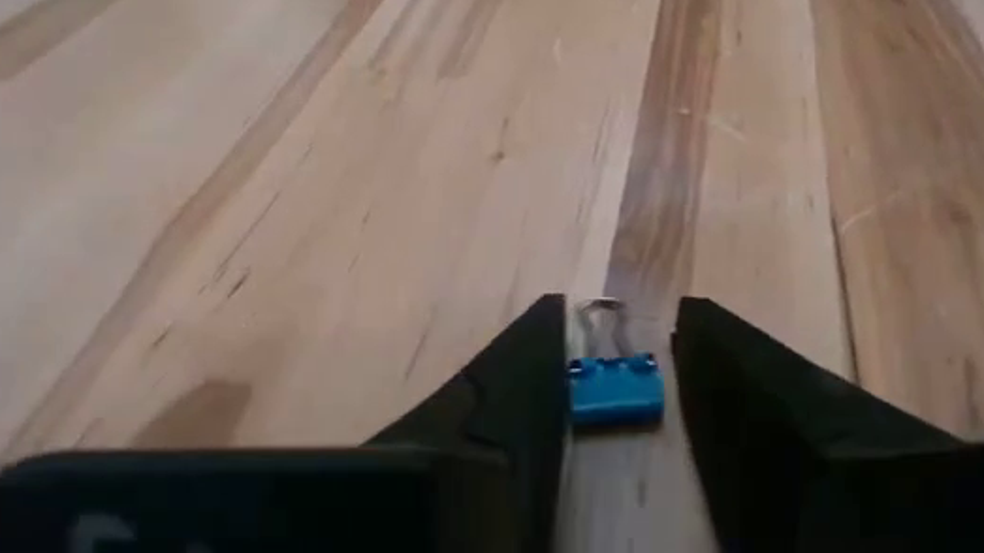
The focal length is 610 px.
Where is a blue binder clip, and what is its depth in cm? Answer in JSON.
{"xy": [616, 382], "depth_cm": 8.4}
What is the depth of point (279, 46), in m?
0.137
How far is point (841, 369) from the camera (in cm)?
8.5
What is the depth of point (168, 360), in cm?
9.1
